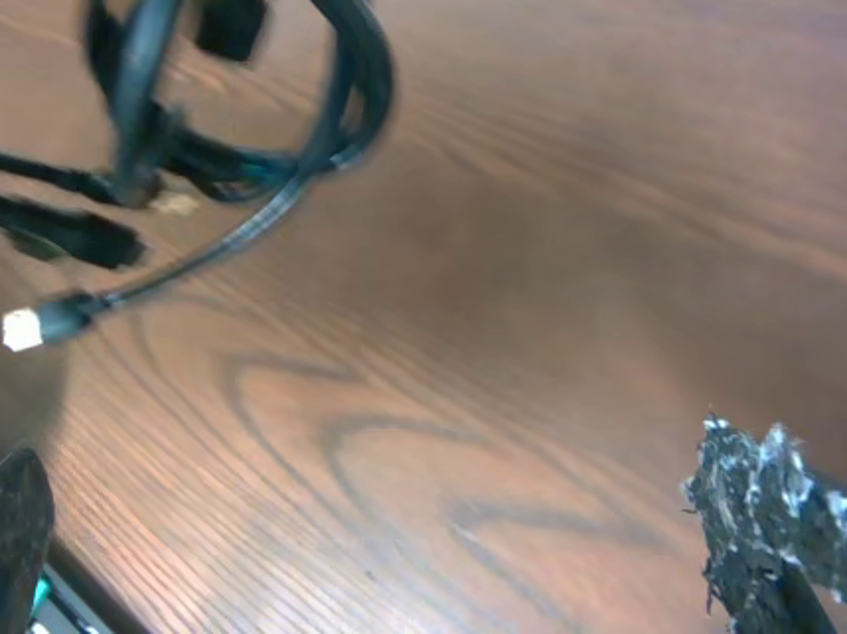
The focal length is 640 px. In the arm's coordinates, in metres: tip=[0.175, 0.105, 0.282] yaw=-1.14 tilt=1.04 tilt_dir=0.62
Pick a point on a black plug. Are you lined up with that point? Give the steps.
Black plug: at (235, 8)
Going straight down, the gripper lands: below the image
Gap right in the image ~ -0.032 m
Gap up in the image ~ 0.128 m
Image right, in the arm's axes = (cos(yaw), sin(yaw)) = (cos(-1.14), sin(-1.14)) = (0.418, -0.909)
Image up, in the arm's axes = (-sin(yaw), cos(yaw)) = (0.909, 0.418)
Move = gap right * image right + gap up * image up = -0.032 * (0.418, -0.909) + 0.128 * (0.909, 0.418) = (0.103, 0.083) m
Target = tip + move = (0.175, 0.105) + (0.103, 0.083) = (0.278, 0.188) m
Length of the move = sqrt(0.103**2 + 0.083**2) = 0.132 m
Lined up (within 0.02 m)? 0.132 >= 0.02, so no
